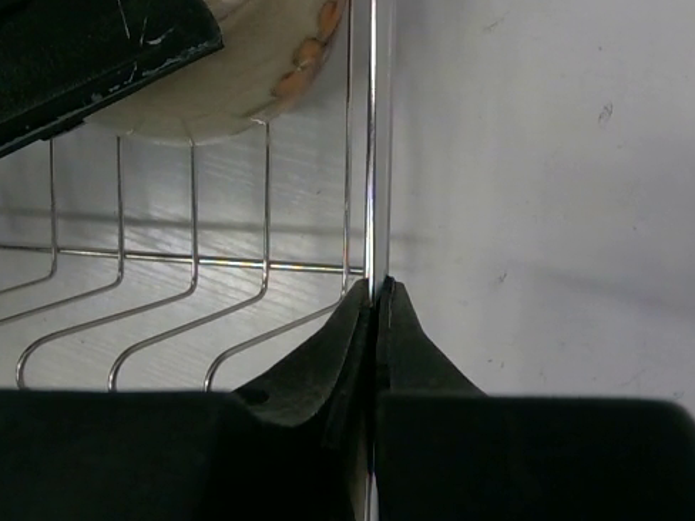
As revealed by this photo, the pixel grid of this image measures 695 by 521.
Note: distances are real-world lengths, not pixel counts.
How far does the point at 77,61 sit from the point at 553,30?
0.16 metres

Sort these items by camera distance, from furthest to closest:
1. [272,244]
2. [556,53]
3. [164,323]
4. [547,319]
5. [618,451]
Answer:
[164,323]
[272,244]
[547,319]
[556,53]
[618,451]

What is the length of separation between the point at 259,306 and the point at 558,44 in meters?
0.16

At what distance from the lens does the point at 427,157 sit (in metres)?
0.22

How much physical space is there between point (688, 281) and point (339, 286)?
13.9 centimetres

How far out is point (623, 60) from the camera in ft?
0.63

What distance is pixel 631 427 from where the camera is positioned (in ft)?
0.10

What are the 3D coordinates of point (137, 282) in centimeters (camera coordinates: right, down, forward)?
(-9.4, 1.0, 26.2)

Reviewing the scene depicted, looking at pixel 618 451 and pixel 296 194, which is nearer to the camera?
pixel 618 451

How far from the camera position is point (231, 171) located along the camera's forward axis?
239 millimetres

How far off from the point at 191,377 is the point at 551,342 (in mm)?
161

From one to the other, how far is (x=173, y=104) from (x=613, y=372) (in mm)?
190

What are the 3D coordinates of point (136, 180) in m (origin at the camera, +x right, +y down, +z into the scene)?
(-0.092, -0.035, 0.251)

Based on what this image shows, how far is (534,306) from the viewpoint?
22.2 centimetres

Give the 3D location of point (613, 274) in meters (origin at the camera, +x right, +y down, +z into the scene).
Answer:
(0.104, 0.006, 0.212)

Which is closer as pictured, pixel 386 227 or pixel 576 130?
pixel 576 130

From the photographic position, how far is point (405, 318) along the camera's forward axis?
0.11 metres

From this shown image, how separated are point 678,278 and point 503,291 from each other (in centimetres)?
6.7

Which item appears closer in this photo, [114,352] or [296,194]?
[296,194]

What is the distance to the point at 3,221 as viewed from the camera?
0.894 ft

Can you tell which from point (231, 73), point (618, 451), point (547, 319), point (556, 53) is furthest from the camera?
point (547, 319)

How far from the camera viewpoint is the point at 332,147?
226 millimetres

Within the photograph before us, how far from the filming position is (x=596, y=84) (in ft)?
0.65
